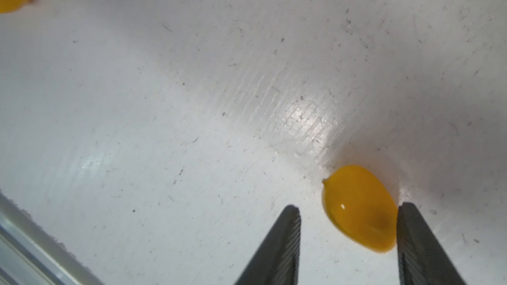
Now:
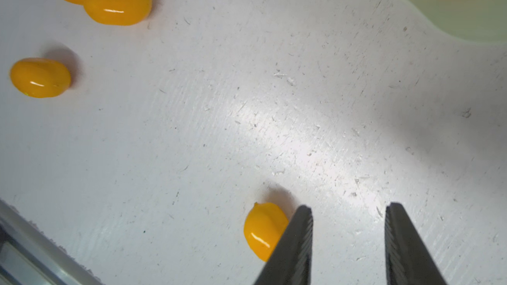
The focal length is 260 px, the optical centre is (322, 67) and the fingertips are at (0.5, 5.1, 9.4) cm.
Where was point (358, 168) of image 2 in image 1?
[447, 178]
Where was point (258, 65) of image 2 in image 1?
[318, 9]
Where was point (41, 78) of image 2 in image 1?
out of view
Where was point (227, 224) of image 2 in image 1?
[246, 219]
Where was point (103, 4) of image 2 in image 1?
out of view
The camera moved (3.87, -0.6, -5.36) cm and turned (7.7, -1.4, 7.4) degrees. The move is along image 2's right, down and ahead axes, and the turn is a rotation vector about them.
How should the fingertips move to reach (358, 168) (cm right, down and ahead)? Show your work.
In image 1: (447, 178)
Lens distortion: small
Corrected for the turn = (447, 178) rotated by (-7.7, 1.4, -7.4) degrees = (480, 204)
Disparity in x = 480 − 358 = 122 px
Pixels from centre = 480 − 322 = 158 px
Depth = (focal length × move right − pixels from centre × move ahead) / disparity = (260 × 3.87 − 158 × (-5.36)) / 122 = (1006.2 − (-846.88)) / 122 = 1853.08 / 122 = 15.2 cm
Right of the camera ≈ 2.1 cm
Down from the camera ≈ 5.5 cm
From the fingertips = (right, down, depth) − fingertips = (2.1, 5.5, 15.2) − (0.5, 5.1, 9.4) = (1.6, 0.4, 5.8) cm
Between the fingers? no
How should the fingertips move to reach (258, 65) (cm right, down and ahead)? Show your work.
In image 1: (318, 9)
Lens distortion: small
Corrected for the turn = (318, 9) rotated by (-7.7, 1.4, -7.4) degrees = (319, 45)
Disparity in x = 319 − 258 = 61 px
Pixels from centre = 319 − 322 = -3 px
Depth = (focal length × move right − pixels from centre × move ahead) / disparity = (260 × 3.87 − (-3) × (-5.36)) / 61 = (1006.2 − 16.08) / 61 = 990.12 / 61 = 16.2 cm
Right of the camera = (x − centre x) × depth / focal length = (258 − 322) × 16.2 / 260 = -4.0 cm
Down from the camera = (y − centre y) × depth / focal length = (65 − 67) × 16.2 / 260 = -0.1 cm
From the fingertips = (right, down, depth) − fingertips = (-4.0, -0.1, 16.2) − (0.5, 5.1, 9.4) = (-4.5, -5.2, 6.8) cm
Between the fingers? no
